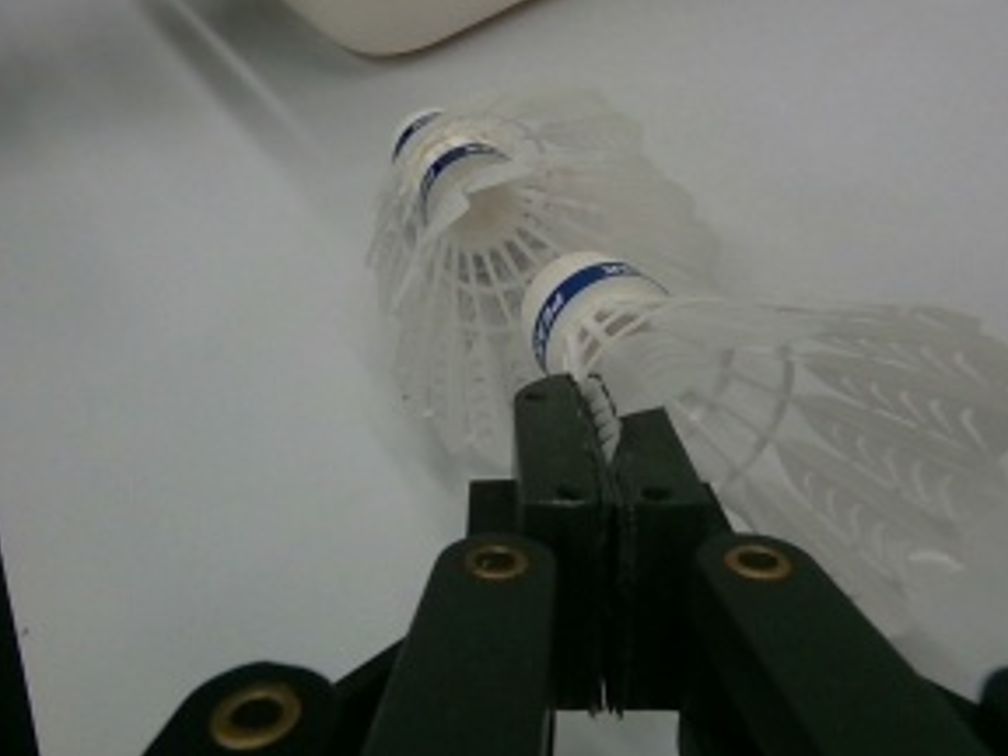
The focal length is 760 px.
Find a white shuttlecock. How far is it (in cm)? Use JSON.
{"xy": [845, 418], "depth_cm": 11.5}
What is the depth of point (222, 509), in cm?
16.4
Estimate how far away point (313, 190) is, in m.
0.229
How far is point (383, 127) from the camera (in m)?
0.244
